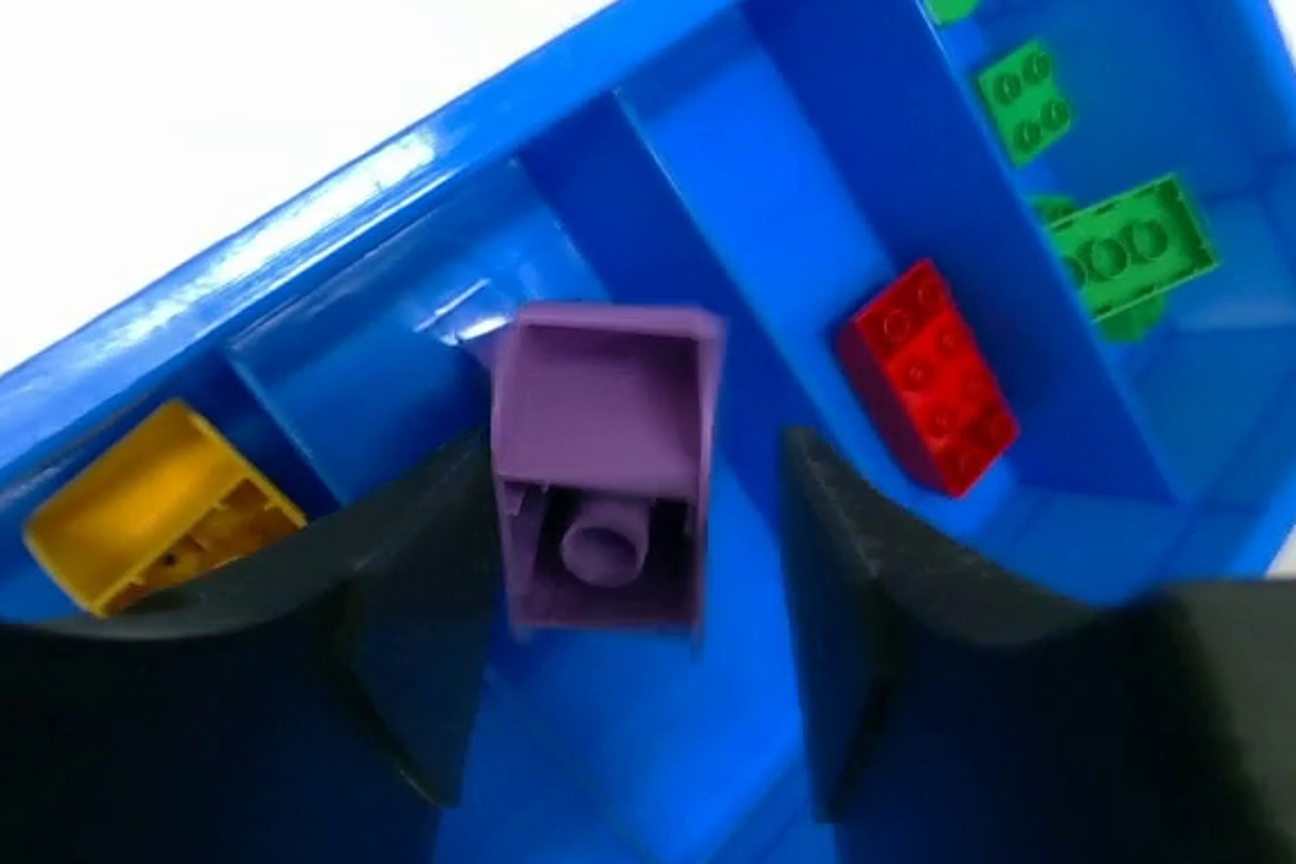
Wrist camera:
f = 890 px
the purple brick at (600, 448) size along longest axis:
0.055 m
object width the purple brick at (600, 448):
0.032 m
Euclidean the purple brick at (600, 448)–the yellow brick at (159, 505):
0.082 m
depth of the yellow brick at (159, 505):
0.152 m
